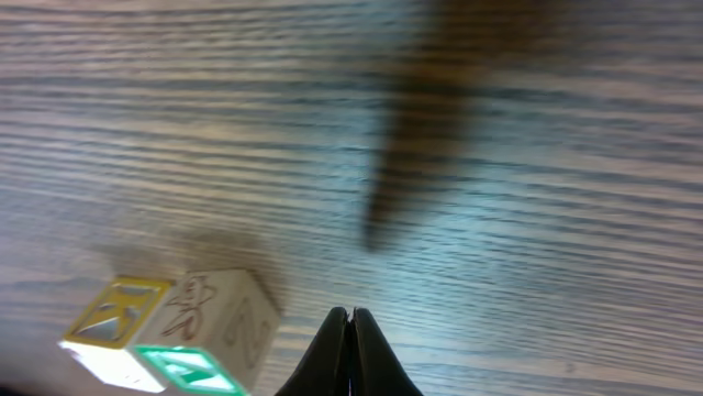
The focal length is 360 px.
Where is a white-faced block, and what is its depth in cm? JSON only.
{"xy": [205, 339], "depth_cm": 10.8}
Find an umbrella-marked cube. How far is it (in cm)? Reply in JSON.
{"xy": [183, 334], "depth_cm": 11.0}
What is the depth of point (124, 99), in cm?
9.0
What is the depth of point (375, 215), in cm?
9.5
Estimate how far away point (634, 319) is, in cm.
9.7
